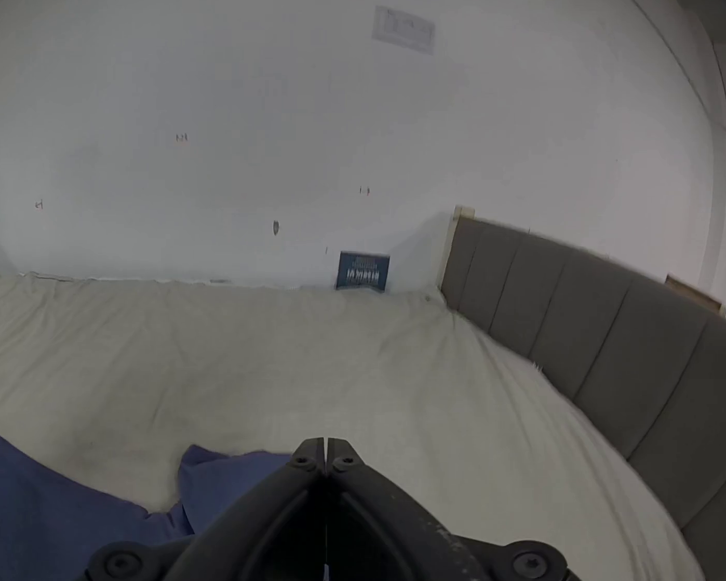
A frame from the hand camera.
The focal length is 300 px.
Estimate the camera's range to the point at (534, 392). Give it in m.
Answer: 0.464
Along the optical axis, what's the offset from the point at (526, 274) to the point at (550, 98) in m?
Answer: 0.352
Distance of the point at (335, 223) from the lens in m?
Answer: 0.958
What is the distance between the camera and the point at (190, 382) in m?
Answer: 0.385
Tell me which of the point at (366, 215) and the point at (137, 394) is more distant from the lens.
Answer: point at (366, 215)
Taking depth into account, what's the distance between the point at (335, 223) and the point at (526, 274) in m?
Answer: 0.604
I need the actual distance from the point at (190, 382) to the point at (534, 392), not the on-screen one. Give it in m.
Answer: 0.588
